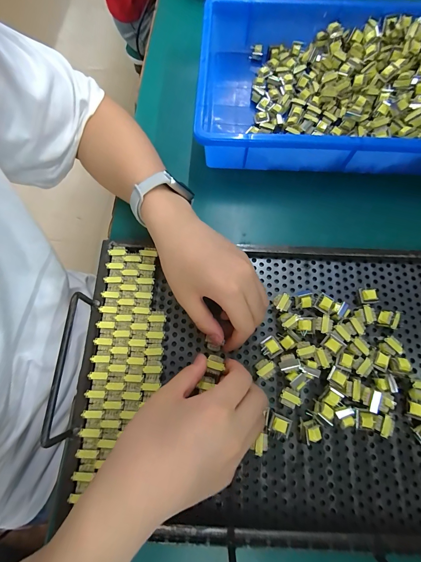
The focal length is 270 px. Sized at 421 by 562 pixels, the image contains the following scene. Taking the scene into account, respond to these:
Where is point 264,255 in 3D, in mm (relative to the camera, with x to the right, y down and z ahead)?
(62, -29, 310)

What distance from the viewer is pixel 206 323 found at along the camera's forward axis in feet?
0.83

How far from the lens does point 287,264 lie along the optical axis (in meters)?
0.31

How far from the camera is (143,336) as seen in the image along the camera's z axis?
273 mm

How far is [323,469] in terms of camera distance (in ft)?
0.82

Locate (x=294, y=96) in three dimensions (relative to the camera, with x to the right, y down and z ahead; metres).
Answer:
(0.116, -0.254, 0.368)

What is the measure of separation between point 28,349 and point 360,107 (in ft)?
1.76

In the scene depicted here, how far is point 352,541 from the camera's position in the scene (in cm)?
22.2

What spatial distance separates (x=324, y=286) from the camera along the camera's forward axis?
305 mm

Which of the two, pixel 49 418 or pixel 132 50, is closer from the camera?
pixel 49 418

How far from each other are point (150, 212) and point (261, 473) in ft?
0.87

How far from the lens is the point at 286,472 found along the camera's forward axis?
25.0 cm

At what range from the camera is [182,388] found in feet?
0.71

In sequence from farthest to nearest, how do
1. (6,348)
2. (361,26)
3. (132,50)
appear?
(132,50) > (361,26) > (6,348)

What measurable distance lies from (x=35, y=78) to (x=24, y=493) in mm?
477

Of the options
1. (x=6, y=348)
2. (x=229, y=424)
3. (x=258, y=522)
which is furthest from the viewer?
(x=6, y=348)

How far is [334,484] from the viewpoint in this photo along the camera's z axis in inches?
9.74

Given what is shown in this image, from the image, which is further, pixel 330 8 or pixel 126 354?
pixel 330 8

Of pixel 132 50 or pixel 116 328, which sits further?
pixel 132 50

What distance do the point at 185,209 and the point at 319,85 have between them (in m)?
0.28

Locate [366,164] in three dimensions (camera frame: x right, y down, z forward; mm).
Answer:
(190, -141, 325)

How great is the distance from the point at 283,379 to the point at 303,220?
0.24 metres

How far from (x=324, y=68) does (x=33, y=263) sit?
46.5cm
